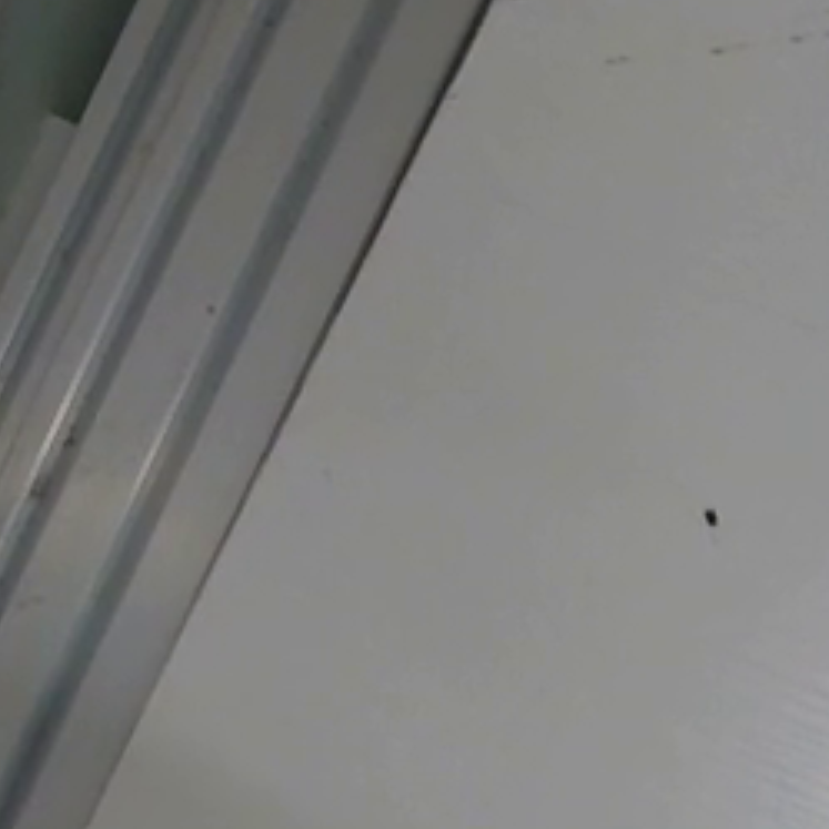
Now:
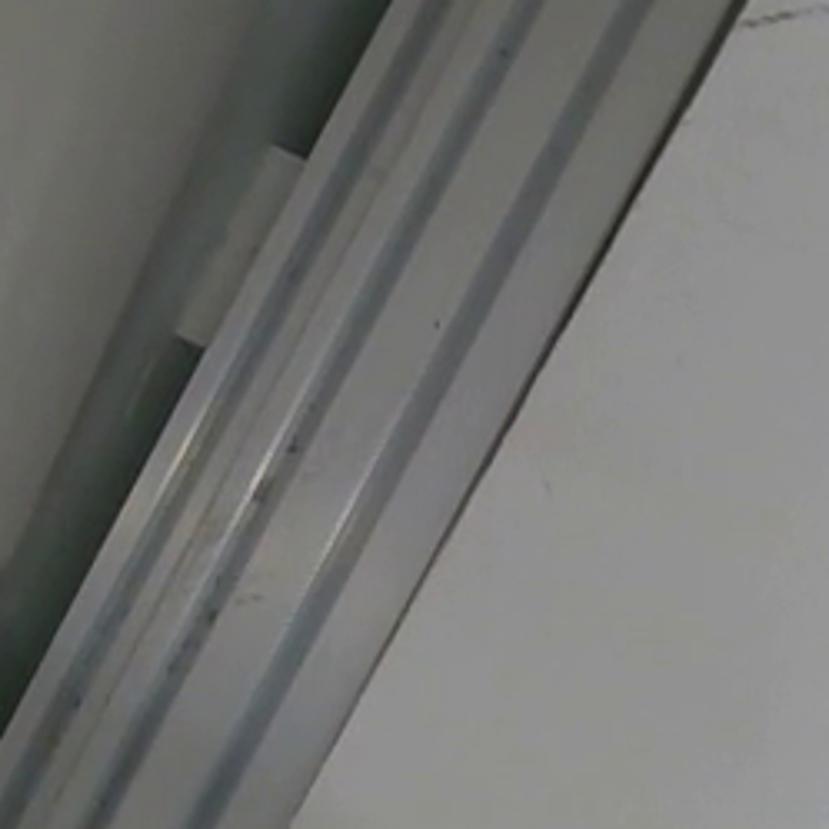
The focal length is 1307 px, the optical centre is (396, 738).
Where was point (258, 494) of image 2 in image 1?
[34, 491]
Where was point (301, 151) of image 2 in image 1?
[72, 119]
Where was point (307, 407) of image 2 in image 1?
[82, 398]
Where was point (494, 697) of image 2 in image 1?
[283, 694]
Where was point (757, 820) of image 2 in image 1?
[550, 806]
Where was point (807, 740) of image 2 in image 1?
[596, 724]
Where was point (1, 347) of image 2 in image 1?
out of view
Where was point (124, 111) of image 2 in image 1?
out of view
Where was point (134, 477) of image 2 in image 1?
out of view
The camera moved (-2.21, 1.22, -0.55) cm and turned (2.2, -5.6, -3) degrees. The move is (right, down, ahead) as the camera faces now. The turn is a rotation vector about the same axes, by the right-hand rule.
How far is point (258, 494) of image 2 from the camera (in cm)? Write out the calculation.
Same point in image 1: (34, 491)
Lens distortion: small
Without the rotation = (34, 491) rotated by (-2.2, 5.6, 3) degrees = (182, 533)
Shift in x = 182 - 258 = -76 px
Pixels from centre = 182 - 396 = -214 px
Depth = (focal length * move right - pixels from centre * move ahead) / shift = (1307 * (-2.21) - (-214) * (-0.55)) / (-76) = (-2888.47 - 117.7) / (-76) = -3006.17 / (-76) = 39.6 cm
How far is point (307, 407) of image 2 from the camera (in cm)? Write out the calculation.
Same point in image 1: (82, 398)
Lens distortion: small
Without the rotation = (82, 398) rotated by (-2.2, 5.6, 3) degrees = (233, 444)
Shift in x = 233 - 307 = -74 px
Pixels from centre = 233 - 396 = -163 px
Depth = (focal length * move right - pixels from centre * move ahead) / shift = (1307 * (-2.21) - (-163) * (-0.55)) / (-74) = (-2888.47 - 89.65) / (-74) = -2978.12 / (-74) = 40.2 cm
